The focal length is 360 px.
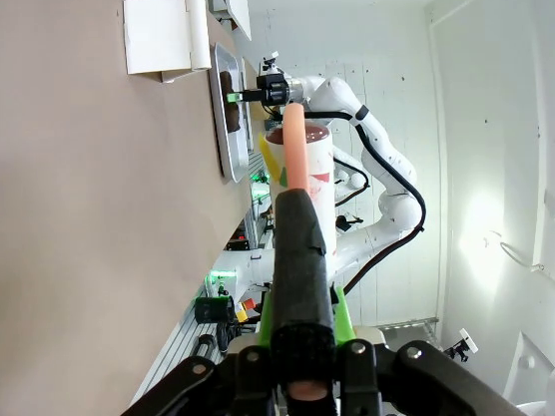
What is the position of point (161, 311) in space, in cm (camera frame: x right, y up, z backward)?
(-15.9, -14.0, -45.9)

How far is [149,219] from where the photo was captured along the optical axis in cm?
45.4

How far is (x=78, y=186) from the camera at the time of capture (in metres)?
0.300

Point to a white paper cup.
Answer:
(318, 165)

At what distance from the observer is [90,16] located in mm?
311

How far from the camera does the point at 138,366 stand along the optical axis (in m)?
0.369

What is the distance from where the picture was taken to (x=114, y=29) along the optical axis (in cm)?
36.5

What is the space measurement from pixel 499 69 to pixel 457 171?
4.900 feet

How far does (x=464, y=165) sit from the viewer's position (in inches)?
139.07

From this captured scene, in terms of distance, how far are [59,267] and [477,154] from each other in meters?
3.657

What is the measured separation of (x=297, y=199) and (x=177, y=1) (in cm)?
40.3

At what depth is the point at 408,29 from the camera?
4.005 meters

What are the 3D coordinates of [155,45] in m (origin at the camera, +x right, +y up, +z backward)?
(-0.157, 0.210, -0.415)

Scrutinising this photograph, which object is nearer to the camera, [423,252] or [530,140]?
[530,140]

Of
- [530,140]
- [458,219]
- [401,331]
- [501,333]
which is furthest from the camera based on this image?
[401,331]

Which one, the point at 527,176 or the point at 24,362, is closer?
the point at 24,362

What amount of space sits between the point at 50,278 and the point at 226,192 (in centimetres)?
69.4

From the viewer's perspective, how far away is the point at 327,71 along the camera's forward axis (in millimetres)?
4341
